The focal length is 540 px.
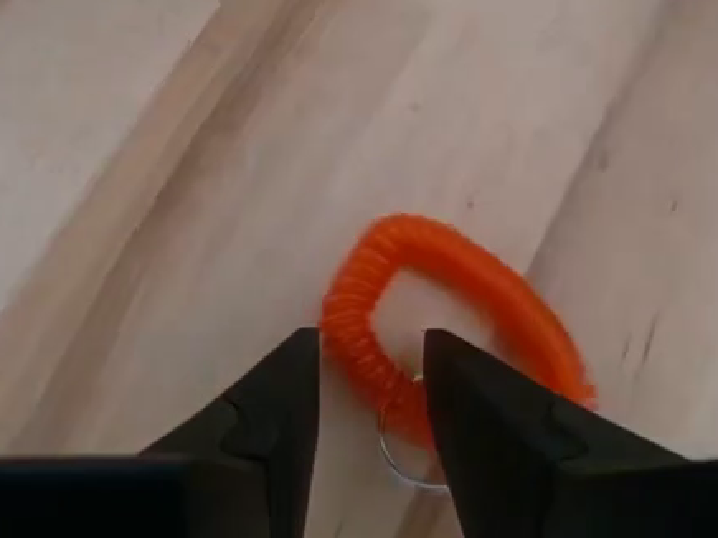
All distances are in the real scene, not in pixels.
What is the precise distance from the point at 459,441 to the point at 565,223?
62 millimetres

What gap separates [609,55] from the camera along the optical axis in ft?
0.44

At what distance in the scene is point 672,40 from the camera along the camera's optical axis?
13.7cm

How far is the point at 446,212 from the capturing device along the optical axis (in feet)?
0.40

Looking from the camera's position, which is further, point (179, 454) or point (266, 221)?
point (266, 221)

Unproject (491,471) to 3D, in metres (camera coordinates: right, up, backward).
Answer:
(0.018, -0.028, -0.075)

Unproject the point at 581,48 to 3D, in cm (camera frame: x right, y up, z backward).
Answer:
(5.4, 5.4, -13.3)

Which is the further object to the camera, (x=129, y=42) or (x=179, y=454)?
(x=129, y=42)

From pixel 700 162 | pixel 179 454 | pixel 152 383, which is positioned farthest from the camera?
pixel 700 162

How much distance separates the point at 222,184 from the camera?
0.12 m

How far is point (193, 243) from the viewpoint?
4.44 inches

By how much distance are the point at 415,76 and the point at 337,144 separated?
0.083 feet

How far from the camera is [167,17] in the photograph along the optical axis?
121 millimetres

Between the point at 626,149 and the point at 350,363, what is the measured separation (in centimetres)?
8.3

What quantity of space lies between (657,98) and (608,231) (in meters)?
0.04

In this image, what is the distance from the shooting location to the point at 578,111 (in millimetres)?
130

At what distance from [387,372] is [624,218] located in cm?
6.7

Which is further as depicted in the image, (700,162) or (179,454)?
(700,162)

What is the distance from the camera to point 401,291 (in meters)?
0.12

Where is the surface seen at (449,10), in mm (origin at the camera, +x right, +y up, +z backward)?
(22, 63, -130)

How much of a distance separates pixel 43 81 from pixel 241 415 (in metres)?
0.09

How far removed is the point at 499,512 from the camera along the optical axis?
2.89 inches

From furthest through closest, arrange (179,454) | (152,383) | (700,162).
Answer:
(700,162)
(152,383)
(179,454)
